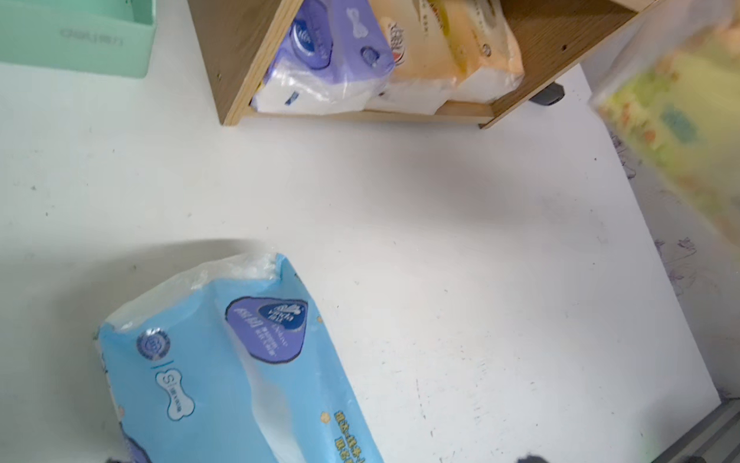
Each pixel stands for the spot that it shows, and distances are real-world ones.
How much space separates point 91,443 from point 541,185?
0.51 metres

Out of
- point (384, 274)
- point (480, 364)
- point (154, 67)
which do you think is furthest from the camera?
point (480, 364)

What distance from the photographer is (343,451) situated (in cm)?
19.3

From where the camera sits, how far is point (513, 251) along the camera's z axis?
440 millimetres

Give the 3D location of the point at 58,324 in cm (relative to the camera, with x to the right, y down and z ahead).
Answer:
(-15.8, 4.4, 18.2)

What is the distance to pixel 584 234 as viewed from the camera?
1.800 ft

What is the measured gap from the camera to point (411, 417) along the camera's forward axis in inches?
11.41

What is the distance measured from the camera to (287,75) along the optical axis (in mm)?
255

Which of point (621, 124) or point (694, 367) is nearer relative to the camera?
point (621, 124)

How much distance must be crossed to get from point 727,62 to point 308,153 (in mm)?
239

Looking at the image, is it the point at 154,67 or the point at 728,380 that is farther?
the point at 728,380

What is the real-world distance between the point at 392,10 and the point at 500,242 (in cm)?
23.5

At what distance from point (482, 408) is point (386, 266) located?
137 mm

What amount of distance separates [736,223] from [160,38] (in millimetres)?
327

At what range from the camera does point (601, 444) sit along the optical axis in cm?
41.6

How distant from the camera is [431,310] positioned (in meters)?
0.34

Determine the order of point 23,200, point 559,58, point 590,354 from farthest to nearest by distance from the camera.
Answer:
1. point 590,354
2. point 559,58
3. point 23,200

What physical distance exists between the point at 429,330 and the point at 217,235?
0.602ft

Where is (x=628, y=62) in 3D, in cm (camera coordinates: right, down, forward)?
(9.7, -5.9, 16.6)

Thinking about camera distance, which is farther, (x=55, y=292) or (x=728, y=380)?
(x=728, y=380)

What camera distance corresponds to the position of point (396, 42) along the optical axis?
12.49 inches

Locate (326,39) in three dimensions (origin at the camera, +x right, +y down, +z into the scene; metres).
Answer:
(-0.031, -0.117, 0.265)

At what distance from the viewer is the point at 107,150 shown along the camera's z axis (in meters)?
0.23
